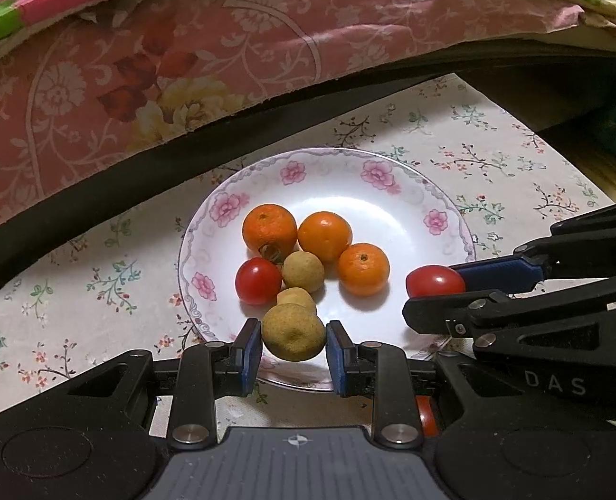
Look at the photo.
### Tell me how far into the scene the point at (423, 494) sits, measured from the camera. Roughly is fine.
4 centimeters

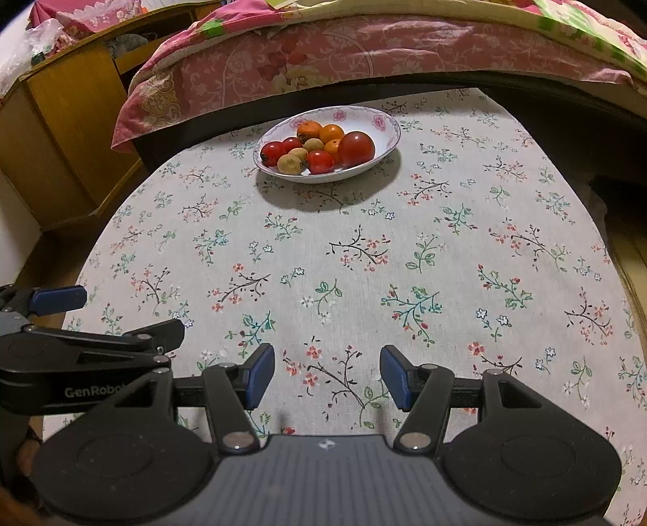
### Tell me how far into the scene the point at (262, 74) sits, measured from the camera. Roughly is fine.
38 centimeters

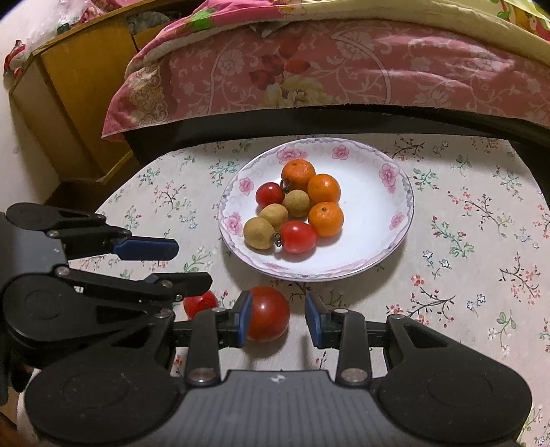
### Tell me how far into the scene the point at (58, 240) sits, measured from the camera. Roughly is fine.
11 centimeters

